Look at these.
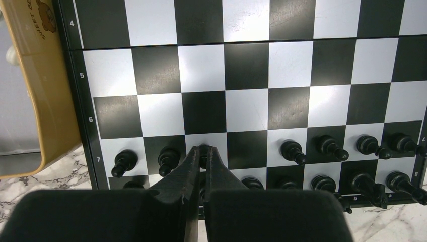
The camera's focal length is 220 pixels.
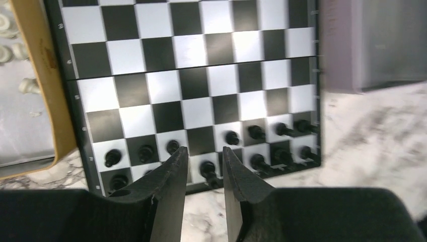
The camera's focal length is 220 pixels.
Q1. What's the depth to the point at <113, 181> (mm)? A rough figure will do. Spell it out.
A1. Two hundred twenty-six millimetres.

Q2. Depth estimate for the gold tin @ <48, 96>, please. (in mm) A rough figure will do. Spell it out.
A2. One hundred eighty millimetres.

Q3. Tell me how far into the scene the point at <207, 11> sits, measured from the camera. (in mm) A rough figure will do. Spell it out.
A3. Two hundred twenty-one millimetres.

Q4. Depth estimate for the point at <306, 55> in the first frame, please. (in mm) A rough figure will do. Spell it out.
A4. One hundred fifty-four millimetres.

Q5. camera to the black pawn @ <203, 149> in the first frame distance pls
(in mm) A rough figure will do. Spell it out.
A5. One hundred thirty-nine millimetres.

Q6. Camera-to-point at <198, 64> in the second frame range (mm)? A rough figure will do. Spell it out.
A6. Two hundred twenty-eight millimetres.

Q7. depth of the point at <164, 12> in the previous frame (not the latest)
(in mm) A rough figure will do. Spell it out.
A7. One hundred forty-three millimetres.

